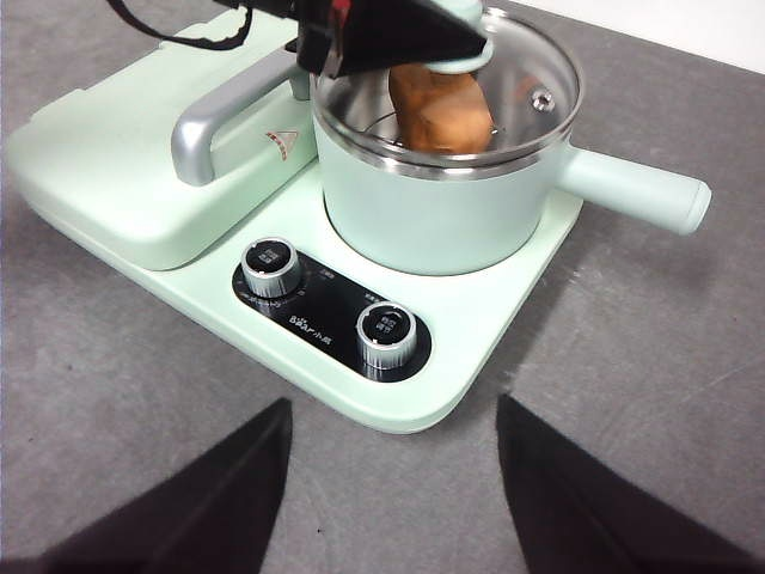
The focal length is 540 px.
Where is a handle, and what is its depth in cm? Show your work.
Location: (667, 200)
Opposite edges: (626, 213), (644, 165)
Size in pixels = √((644 - 626)² + (213 - 165)²) = 51 px
Actual size ≈ 2.9 cm
Depth = focal length · actual size / size in pixels = 540 · 2.9 / 51 = 30.7 cm
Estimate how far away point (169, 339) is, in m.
0.377
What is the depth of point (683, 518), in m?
0.073
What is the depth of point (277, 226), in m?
0.366
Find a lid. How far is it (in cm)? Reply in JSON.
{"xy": [519, 68], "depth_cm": 34.6}
